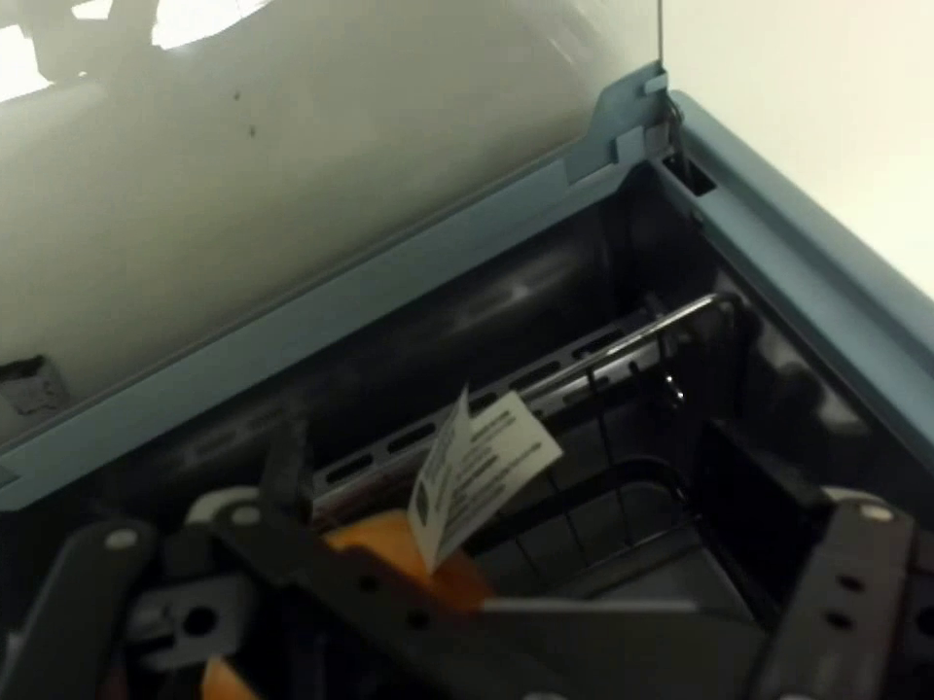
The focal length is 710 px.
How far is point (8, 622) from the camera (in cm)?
22.0
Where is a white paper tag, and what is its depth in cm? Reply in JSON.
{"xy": [482, 476], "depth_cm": 16.8}
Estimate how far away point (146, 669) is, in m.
0.111
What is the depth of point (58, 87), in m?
0.178
